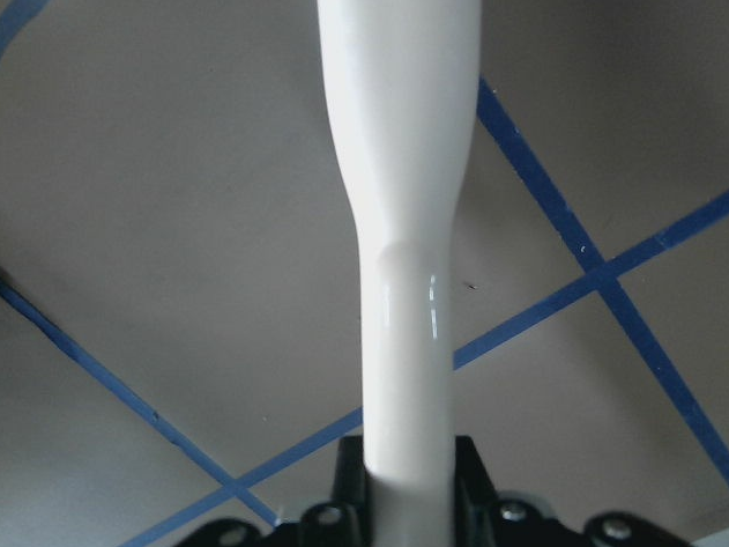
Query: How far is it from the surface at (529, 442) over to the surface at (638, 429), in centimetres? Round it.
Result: Estimated: 6 cm.
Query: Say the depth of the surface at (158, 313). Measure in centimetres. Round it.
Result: Estimated at 27 cm.
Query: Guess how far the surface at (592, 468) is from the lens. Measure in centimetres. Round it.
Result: Depth: 29 cm.
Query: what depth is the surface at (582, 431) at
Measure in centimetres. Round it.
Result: It's about 28 cm away.
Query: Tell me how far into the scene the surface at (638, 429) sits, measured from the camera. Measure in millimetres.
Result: Roughly 275 mm from the viewpoint.
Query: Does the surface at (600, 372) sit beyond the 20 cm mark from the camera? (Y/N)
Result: Y
